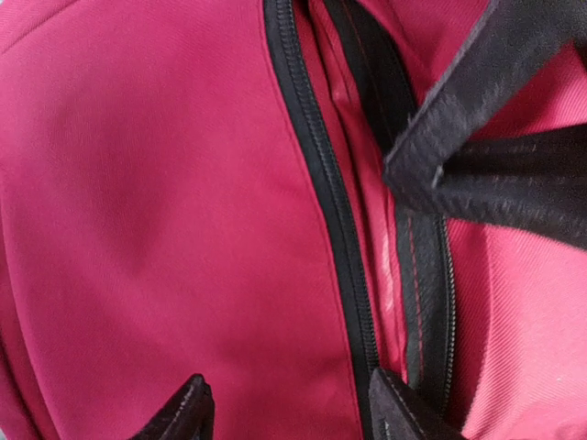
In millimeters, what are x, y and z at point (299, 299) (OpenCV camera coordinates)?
(5, 25, 101)

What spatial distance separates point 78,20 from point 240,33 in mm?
74

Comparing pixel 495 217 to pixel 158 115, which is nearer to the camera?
pixel 495 217

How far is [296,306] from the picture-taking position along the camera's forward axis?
0.10 meters

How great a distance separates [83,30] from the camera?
0.09 metres

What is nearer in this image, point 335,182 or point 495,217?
point 495,217

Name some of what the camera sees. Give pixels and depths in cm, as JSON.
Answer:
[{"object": "black zipper", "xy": [321, 183], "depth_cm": 9.4}, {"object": "black strap", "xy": [495, 147], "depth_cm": 6.8}]

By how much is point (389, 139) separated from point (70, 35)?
132 millimetres

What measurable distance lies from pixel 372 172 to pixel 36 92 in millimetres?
138

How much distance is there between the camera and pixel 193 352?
4.13 inches

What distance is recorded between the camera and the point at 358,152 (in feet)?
0.30

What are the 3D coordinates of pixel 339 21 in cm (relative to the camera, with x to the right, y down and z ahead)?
(1.7, -6.4, 8.5)

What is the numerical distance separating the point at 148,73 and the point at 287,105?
52mm

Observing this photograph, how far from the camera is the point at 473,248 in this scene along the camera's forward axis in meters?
0.08

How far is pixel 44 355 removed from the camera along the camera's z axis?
0.343ft

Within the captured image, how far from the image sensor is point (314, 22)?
0.09 m

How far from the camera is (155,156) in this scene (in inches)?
3.94
